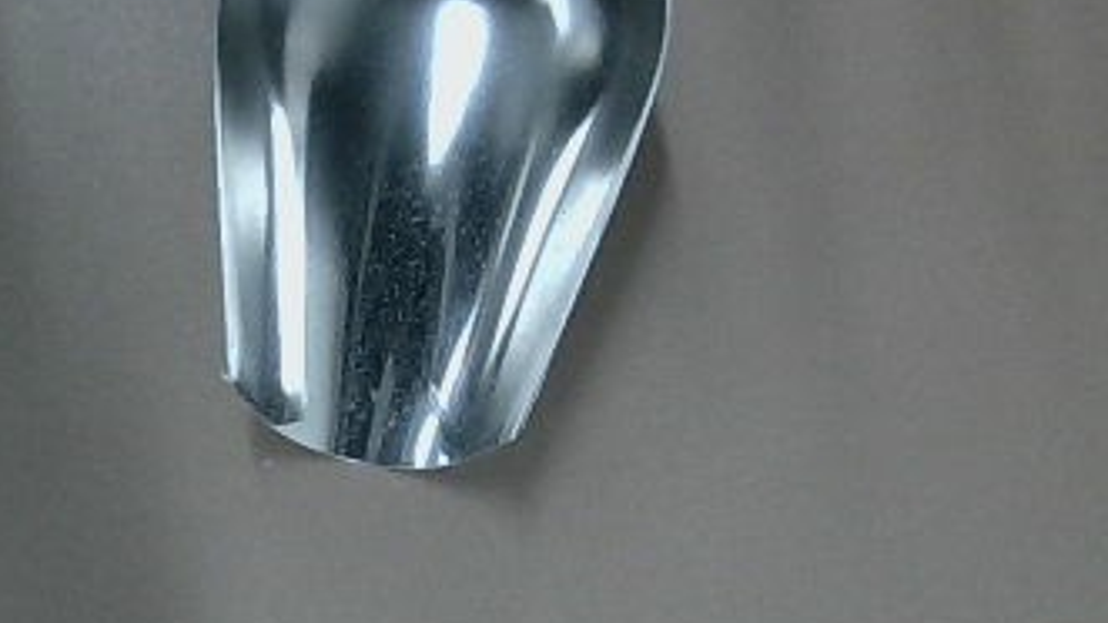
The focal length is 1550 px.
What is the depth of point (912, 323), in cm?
36.5
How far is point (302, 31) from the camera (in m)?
0.340
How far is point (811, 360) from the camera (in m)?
0.366
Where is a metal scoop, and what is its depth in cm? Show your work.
Pixel: (443, 21)
Edges: (219, 87), (654, 87)
Size in pixels = 654 - 219 = 435 px
Actual size ≈ 9.6 cm
Depth = focal length · actual size / size in pixels = 1550 · 9.6 / 435 = 34.2 cm
